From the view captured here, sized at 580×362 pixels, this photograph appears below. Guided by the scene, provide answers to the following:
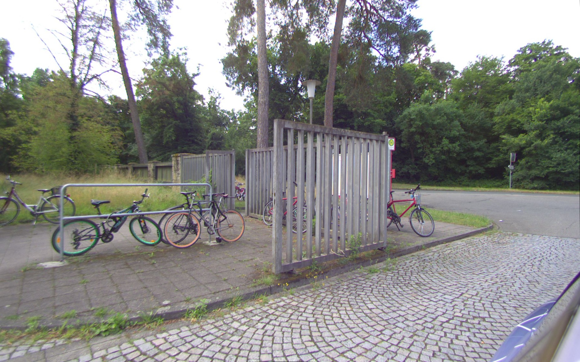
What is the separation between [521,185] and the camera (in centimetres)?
3689

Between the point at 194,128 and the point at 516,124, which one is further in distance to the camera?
the point at 194,128

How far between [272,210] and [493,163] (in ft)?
145

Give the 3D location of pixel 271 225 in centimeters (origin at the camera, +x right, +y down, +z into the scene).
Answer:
(-41, 125, 819)

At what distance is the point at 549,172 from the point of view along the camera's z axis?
34446mm

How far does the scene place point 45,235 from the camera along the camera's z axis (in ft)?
20.6

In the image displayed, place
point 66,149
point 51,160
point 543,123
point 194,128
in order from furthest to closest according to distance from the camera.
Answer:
point 194,128
point 543,123
point 51,160
point 66,149

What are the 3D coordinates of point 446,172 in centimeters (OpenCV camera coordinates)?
(2378, -71, 4455)

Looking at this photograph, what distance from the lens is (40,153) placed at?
22712 mm

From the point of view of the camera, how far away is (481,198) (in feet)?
66.5

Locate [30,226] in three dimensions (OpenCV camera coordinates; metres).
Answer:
(-6.14, 1.13, 7.22)

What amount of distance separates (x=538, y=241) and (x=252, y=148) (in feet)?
26.3

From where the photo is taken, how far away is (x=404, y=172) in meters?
42.7

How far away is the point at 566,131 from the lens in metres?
34.3

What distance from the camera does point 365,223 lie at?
20.5 ft

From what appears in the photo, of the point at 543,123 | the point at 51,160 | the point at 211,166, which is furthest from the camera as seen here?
the point at 543,123

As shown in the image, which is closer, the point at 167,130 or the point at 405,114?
the point at 405,114

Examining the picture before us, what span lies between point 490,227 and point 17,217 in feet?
42.3

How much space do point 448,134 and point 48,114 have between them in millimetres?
40948

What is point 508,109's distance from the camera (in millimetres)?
37983

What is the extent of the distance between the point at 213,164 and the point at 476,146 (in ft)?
133

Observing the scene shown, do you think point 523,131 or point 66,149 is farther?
point 523,131

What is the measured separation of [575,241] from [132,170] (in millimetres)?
26085
